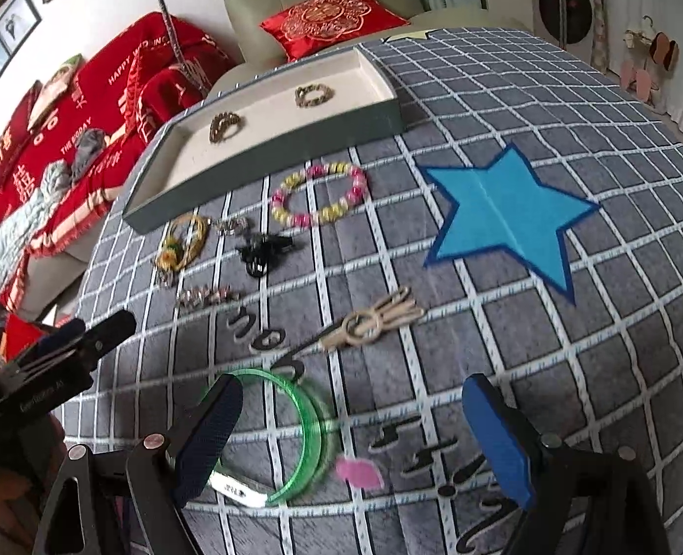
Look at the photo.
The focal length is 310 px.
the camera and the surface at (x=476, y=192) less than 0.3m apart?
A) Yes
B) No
A
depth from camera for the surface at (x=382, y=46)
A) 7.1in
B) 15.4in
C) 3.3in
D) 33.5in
B
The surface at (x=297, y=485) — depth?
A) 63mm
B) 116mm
B
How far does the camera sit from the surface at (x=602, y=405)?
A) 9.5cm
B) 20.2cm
A
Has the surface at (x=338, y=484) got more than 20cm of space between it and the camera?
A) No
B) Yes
A
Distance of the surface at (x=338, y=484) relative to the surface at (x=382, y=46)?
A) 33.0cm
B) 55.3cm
B
